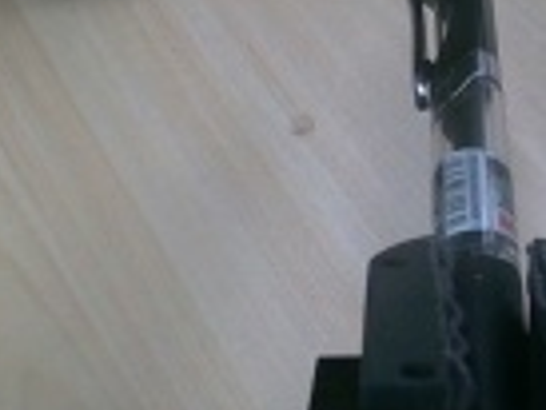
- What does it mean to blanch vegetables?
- Boil briefly, then cool in ice water.
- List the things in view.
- A pen with a barcode label, some black gripper-like parts and a light wood-grain surface.
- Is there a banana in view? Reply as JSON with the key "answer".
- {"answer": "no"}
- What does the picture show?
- A blurry close-up shows a clear and dark pen with a barcode label beside black gripper-like parts, over a pale wood-grain surface.
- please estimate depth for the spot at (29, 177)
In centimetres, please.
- Roughly 22.6 cm.
